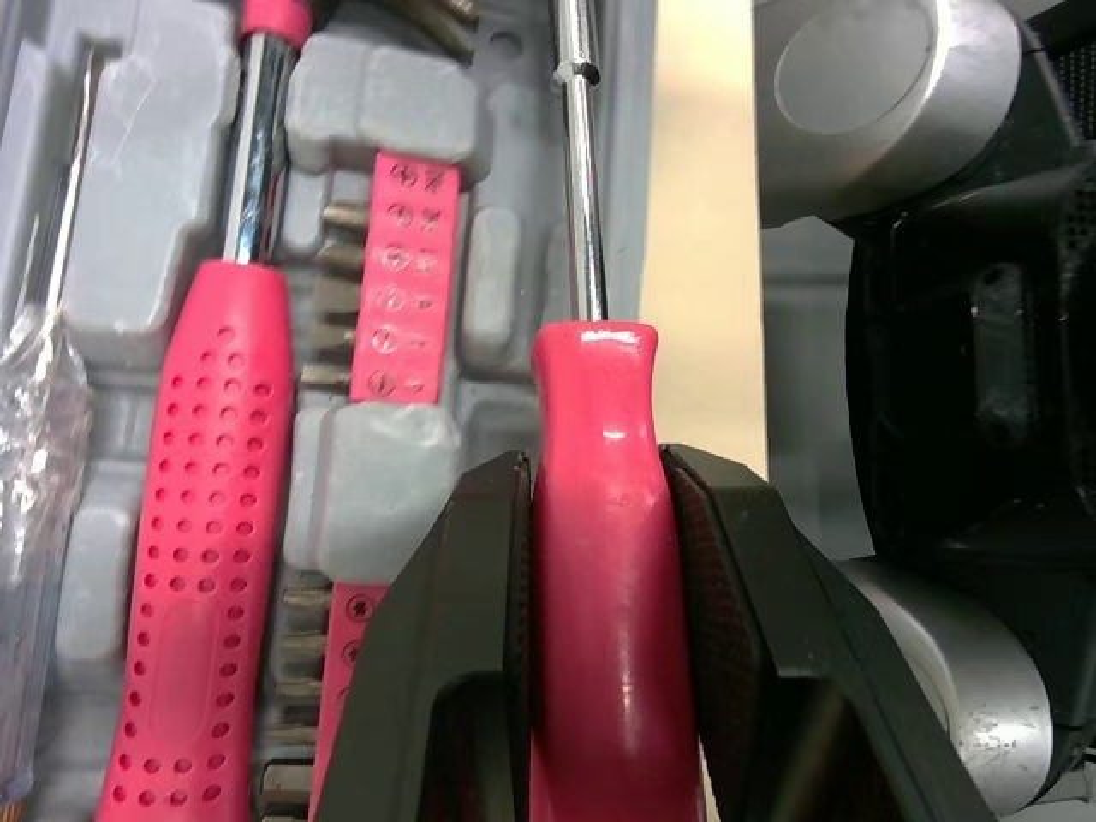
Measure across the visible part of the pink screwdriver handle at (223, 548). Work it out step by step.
Real span ≈ 2.2 cm
Edges: (139, 539), (276, 554)
Span in pixels = √((276 − 139)² + (554 − 539)²) = 138 px
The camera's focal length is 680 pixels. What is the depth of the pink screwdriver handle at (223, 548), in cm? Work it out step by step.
Depth = focal length × real span / span in pixels = 680 × 2.2 / 138 = 10.8 cm
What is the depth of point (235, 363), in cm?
11.3
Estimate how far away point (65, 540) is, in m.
0.111
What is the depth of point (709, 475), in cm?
8.2
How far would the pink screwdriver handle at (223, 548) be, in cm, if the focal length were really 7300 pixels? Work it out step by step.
Depth = focal length × real span / span in pixels = 7300 × 2.2 / 138 = 116.4 cm
